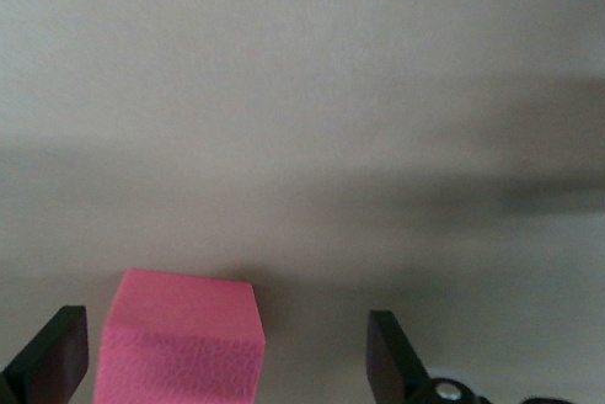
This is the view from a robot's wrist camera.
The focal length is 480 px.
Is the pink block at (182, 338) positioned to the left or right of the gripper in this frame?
Left.

